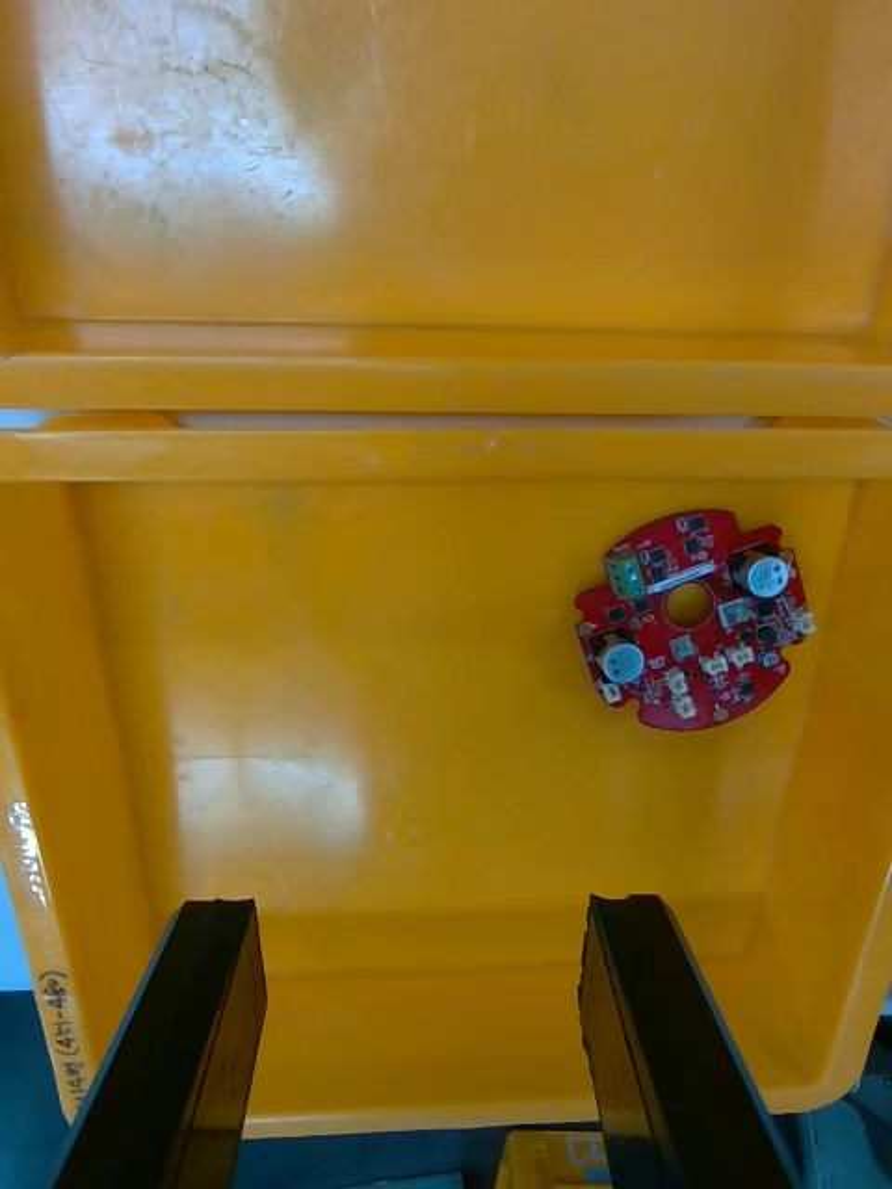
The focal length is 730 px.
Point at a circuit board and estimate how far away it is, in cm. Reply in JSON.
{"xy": [694, 617], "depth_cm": 29.9}
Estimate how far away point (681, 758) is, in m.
0.329
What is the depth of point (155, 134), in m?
0.228
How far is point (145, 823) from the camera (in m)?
0.325
